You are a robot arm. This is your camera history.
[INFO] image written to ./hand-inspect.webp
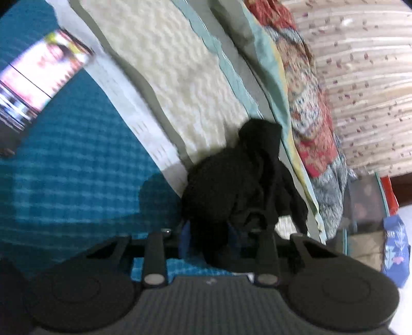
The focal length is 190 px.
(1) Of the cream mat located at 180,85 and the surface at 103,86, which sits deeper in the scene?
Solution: The cream mat located at 180,85
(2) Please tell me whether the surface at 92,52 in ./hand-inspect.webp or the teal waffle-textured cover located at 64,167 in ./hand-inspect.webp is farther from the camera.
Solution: The surface at 92,52 in ./hand-inspect.webp
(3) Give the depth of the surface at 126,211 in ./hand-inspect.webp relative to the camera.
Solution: 0.164 m
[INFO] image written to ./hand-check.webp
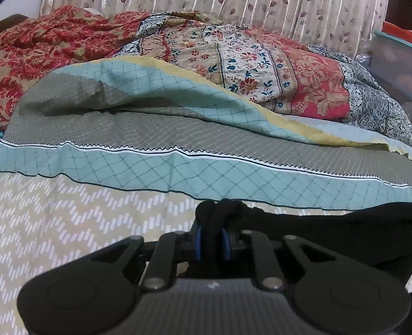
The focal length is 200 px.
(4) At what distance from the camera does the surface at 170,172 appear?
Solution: 0.276 m
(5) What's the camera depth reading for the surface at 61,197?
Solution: 0.213 m
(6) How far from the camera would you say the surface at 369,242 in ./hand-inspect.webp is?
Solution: 0.849 m
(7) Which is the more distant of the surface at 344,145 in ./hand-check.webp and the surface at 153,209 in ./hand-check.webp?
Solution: The surface at 344,145 in ./hand-check.webp
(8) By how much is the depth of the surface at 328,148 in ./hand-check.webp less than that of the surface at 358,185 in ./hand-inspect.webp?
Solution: 0.908 m
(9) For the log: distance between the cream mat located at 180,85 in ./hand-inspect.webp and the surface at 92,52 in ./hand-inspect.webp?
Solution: 0.141 m
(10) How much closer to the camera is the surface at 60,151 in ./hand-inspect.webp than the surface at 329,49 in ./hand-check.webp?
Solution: 0.825 m
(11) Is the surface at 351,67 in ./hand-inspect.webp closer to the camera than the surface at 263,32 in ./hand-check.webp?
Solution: No
